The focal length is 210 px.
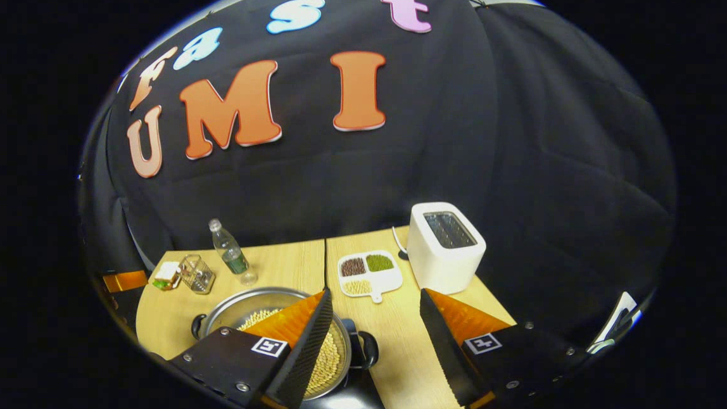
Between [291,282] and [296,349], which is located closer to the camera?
[296,349]

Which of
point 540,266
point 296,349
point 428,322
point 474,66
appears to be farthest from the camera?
point 540,266

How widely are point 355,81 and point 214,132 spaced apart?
385mm

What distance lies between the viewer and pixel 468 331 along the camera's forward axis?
0.234 feet

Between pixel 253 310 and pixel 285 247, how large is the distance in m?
0.29

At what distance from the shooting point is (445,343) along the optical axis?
0.241ft

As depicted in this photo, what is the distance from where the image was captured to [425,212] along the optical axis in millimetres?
455

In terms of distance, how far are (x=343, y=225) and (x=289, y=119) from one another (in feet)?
1.26

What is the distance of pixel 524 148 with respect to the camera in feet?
1.64

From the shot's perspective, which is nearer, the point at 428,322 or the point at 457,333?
the point at 457,333

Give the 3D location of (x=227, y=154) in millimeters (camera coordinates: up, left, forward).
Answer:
(149, 361, 430)

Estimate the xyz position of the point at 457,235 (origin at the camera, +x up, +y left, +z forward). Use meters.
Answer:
(-0.073, -0.191, 0.378)

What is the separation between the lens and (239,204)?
1.710ft

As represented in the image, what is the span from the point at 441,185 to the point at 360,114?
36.1 centimetres

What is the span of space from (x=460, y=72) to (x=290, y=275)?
801mm

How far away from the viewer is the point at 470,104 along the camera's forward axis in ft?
1.57

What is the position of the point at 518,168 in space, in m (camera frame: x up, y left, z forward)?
(0.143, -0.537, 0.545)

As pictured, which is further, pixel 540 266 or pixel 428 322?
pixel 540 266

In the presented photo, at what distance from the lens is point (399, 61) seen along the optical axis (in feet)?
1.26

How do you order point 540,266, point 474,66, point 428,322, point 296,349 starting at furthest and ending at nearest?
1. point 540,266
2. point 474,66
3. point 428,322
4. point 296,349

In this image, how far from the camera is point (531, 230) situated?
21.28 inches

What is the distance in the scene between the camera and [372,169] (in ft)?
1.79

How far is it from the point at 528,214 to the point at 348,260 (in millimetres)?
638
